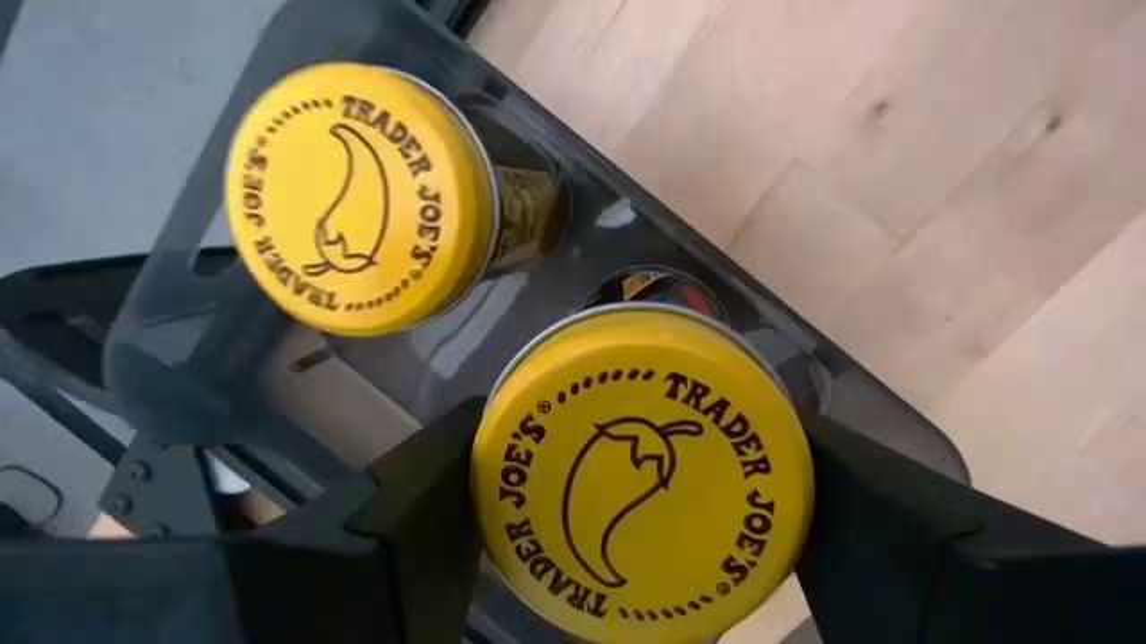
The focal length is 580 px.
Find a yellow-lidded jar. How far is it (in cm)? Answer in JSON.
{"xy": [643, 473], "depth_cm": 7.6}
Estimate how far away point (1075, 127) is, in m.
0.175
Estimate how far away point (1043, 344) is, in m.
0.190
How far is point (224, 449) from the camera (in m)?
0.226
